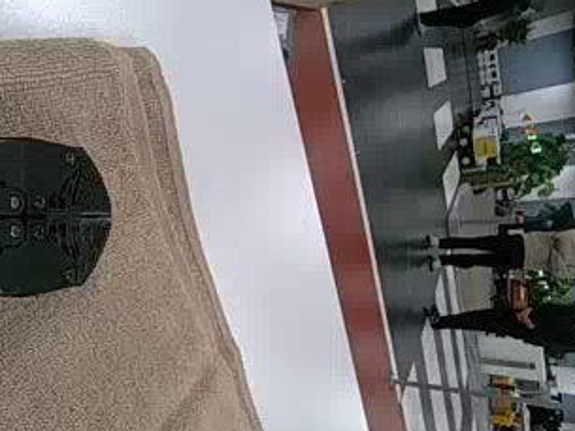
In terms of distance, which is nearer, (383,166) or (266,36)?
(266,36)

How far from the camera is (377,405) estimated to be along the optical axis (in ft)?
10.406

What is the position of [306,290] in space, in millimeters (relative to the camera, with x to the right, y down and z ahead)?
(18, 77, 423)

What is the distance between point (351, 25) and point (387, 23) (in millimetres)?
1284

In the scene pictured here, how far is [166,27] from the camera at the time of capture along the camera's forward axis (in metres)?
0.278

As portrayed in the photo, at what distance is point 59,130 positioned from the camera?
0.652 feet

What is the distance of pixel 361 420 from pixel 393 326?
329.2cm

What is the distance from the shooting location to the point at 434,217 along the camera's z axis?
5613 mm

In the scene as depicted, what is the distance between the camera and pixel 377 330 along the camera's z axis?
3.306 meters

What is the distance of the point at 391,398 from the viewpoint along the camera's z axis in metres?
3.445

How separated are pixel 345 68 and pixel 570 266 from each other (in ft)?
10.160

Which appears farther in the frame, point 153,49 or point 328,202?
point 328,202

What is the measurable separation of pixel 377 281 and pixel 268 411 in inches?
123.45

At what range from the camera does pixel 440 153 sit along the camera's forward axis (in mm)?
6421

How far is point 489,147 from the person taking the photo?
823.1 cm

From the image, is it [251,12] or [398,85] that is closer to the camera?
[251,12]

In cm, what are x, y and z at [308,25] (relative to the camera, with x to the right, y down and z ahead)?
(12.4, -118.4, 255.4)

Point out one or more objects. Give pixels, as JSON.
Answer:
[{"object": "towel", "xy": [159, 367]}]
